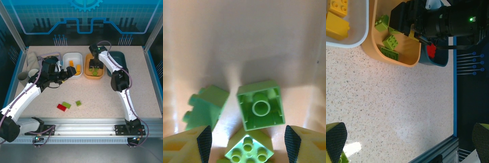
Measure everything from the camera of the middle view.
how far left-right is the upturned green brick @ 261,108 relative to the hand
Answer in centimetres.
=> Right 1.0 centimetres.
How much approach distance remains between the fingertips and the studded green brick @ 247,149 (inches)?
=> 0.3 inches.
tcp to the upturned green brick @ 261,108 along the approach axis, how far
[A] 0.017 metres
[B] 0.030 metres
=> A
